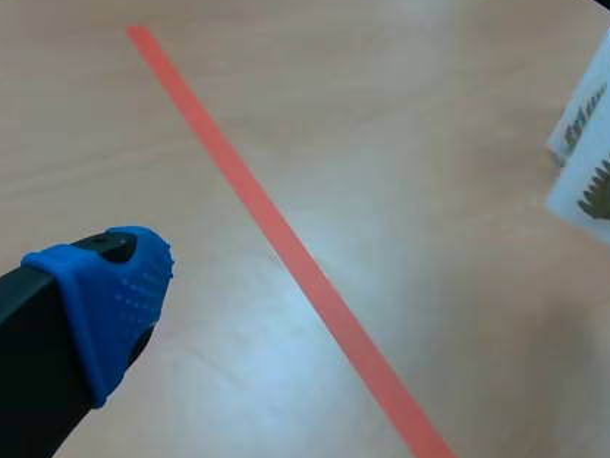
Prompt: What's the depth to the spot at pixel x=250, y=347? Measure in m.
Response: Estimated at 0.339 m.

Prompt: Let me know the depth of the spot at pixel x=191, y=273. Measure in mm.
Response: Its depth is about 367 mm.

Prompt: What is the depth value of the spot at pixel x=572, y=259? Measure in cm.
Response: Somewhere near 40.8 cm.

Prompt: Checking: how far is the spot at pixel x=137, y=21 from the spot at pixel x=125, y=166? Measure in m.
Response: Roughly 0.188 m in a straight line.

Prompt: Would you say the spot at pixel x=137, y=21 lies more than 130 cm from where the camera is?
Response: no

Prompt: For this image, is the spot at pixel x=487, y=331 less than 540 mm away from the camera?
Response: yes

